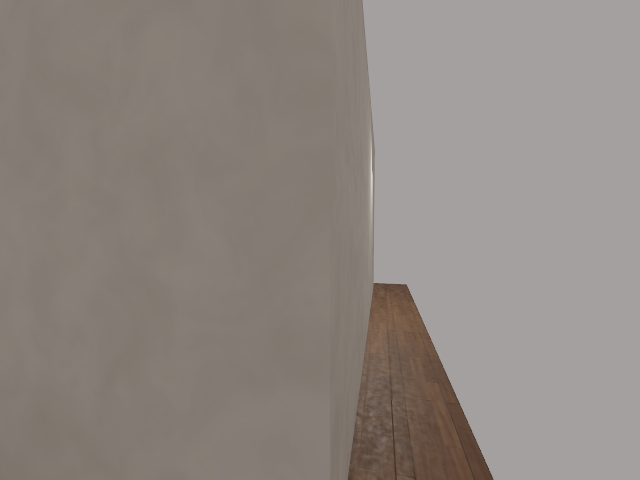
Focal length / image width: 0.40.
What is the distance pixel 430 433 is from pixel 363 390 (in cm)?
58.2

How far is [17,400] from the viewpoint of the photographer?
1.216m

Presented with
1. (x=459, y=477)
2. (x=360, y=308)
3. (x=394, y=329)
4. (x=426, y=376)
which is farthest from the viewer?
(x=394, y=329)

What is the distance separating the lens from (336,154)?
3.162ft

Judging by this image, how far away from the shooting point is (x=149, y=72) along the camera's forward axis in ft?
3.241

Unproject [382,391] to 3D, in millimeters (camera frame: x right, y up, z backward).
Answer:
(505, -1225, -2186)

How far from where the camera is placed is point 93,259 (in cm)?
108.4

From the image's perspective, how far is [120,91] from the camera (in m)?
1.020

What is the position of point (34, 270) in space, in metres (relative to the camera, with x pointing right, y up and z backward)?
(-1.222, -0.131, -1.158)

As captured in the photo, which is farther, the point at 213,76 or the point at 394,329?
the point at 394,329

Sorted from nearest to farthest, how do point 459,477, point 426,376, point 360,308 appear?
point 459,477
point 360,308
point 426,376

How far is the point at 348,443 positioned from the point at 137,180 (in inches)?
63.64

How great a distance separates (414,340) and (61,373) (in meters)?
3.058

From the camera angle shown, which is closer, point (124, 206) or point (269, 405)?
point (269, 405)

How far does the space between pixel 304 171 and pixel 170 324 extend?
75.7cm

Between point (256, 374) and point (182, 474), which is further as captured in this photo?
point (182, 474)

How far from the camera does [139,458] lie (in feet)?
3.536

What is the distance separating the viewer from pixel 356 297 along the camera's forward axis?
183.0 centimetres

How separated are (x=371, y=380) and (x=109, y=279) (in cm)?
209.3

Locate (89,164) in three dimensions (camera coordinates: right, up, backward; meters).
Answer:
(-0.909, 0.298, -1.067)

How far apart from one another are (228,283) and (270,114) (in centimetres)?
59.3

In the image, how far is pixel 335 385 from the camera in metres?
0.999

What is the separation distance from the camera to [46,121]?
1106 millimetres
